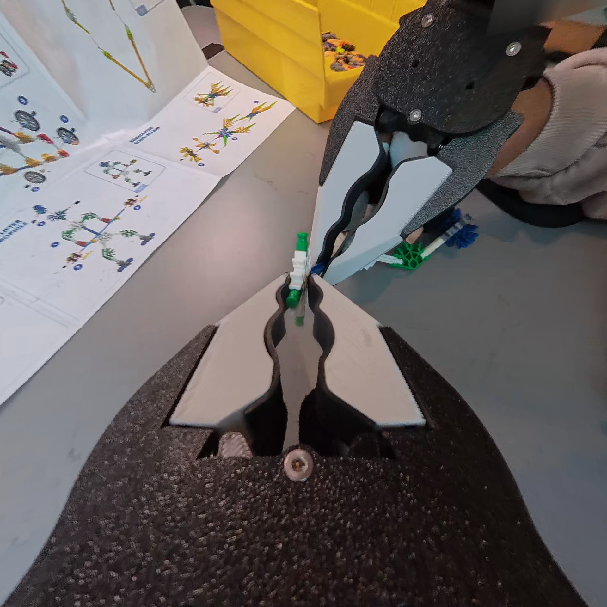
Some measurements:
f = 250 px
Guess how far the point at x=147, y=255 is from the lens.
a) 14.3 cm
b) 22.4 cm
b)
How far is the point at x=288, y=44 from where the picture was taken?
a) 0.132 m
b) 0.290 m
b)
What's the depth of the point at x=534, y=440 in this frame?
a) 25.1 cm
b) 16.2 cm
b)
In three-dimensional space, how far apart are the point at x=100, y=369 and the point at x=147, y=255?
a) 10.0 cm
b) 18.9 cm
a)
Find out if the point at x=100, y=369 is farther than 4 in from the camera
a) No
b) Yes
b)
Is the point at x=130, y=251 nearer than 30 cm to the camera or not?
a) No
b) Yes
b)
